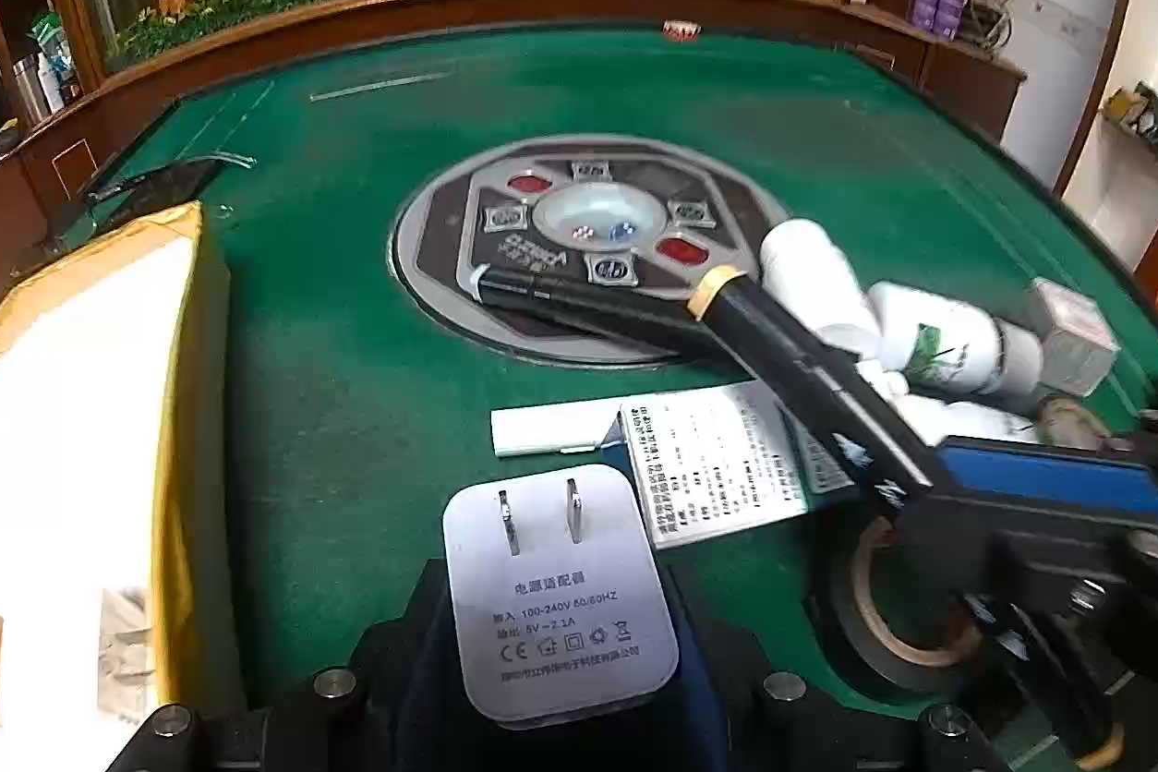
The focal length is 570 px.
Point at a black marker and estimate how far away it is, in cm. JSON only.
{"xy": [805, 368], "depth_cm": 10.0}
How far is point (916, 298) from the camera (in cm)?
16.9
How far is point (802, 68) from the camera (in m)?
0.442
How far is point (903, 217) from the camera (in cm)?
26.6
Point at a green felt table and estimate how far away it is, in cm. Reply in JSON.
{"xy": [343, 382], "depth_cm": 19.0}
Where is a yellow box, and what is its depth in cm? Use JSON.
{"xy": [182, 438], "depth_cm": 12.4}
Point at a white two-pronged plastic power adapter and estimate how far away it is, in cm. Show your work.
Pixel: (556, 599)
Edge pixels: (454, 616), (660, 577)
Apparent size = sqrt((660 - 454)**2 + (616 - 577)**2) = 210 px
Real size ~ 4.0 cm
Depth = focal length * real size / apparent size = 570 * 4.0 / 210 = 10.9 cm
